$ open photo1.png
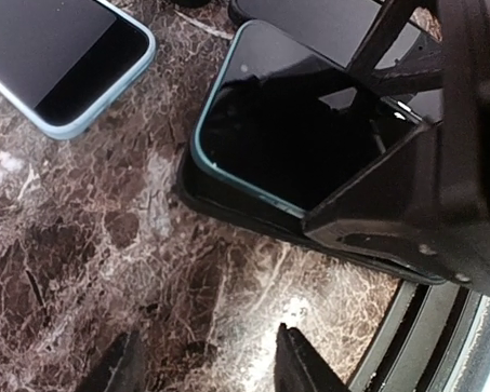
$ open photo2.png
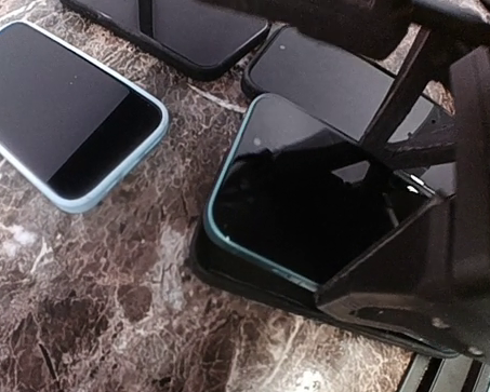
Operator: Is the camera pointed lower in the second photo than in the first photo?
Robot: no
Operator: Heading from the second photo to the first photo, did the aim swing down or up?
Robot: down
